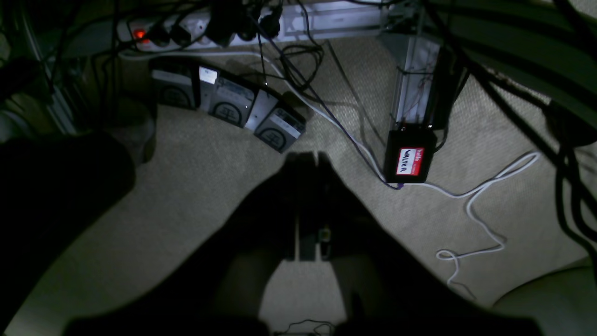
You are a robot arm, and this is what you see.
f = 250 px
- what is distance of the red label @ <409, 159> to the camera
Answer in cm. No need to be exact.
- ~60 cm
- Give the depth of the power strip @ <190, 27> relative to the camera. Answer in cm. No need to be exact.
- ~43 cm
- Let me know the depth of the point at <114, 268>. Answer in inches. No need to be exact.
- ~42 in
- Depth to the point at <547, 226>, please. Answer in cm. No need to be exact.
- ~83 cm
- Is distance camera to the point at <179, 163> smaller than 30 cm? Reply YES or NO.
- NO
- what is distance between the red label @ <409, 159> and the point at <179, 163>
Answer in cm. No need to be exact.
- ~61 cm
